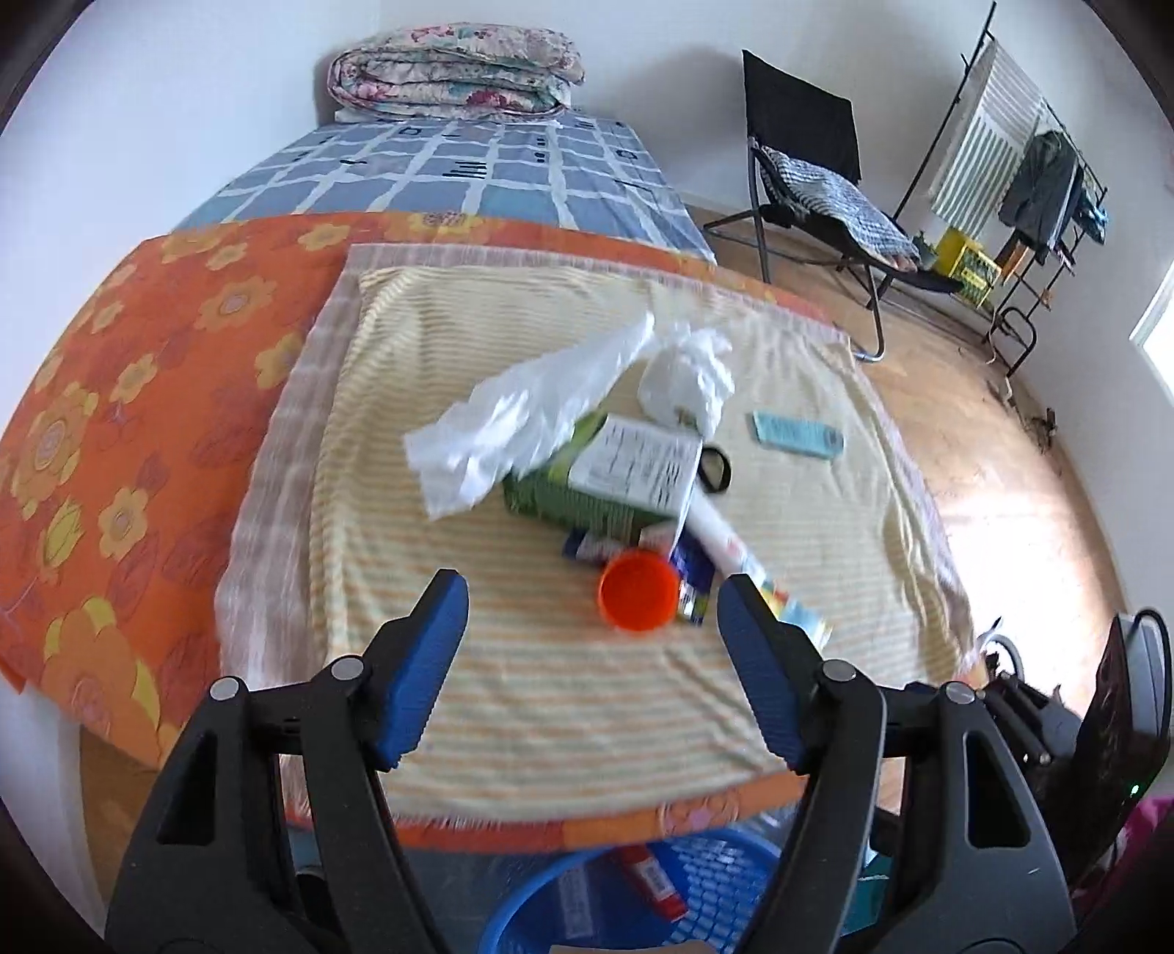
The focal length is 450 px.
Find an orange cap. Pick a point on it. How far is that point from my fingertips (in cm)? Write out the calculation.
Where the fingertips would meet: at (588, 581), depth ≈ 13.1 cm
Orange cap: at (637, 594), depth ≈ 24.2 cm
Ahead = object depth − fingertip depth = 24.2 − 13.1 = 11.1 cm
Right of the fingertips ≈ 2.7 cm
Down from the fingertips ≈ 3.8 cm
Straight-line distance = √(ahead² + right² + down²) = √(11.1² + 2.7² + 3.8²) = 12.0 cm
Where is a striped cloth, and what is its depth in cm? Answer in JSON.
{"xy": [560, 717], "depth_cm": 21.7}
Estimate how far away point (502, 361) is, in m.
0.35
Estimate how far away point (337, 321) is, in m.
0.34
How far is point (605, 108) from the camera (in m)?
1.31
